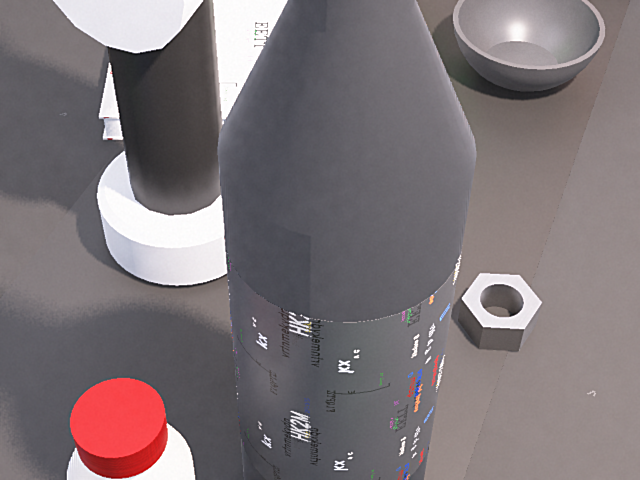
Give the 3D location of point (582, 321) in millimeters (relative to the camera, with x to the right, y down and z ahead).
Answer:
(125, 39, 507)

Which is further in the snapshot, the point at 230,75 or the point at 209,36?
the point at 230,75

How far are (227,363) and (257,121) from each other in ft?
0.721

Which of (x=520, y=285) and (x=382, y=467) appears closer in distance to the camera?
(x=382, y=467)

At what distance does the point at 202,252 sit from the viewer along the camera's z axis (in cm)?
49.9

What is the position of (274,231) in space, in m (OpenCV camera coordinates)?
(-0.013, -0.002, 0.294)

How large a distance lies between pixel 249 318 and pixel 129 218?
181mm

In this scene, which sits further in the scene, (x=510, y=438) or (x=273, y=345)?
(x=510, y=438)

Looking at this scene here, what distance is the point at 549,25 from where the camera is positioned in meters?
0.642

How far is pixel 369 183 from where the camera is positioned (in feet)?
0.922

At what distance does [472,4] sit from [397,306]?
362 mm

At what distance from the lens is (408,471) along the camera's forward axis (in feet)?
1.305

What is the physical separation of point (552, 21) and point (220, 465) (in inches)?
13.69

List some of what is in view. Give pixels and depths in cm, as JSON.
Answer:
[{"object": "bowl", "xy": [528, 40], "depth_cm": 64.6}]

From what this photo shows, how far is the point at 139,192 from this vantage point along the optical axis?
50.0 cm

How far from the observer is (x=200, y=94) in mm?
456

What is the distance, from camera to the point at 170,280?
0.511 m

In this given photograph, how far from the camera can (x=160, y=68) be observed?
437 mm
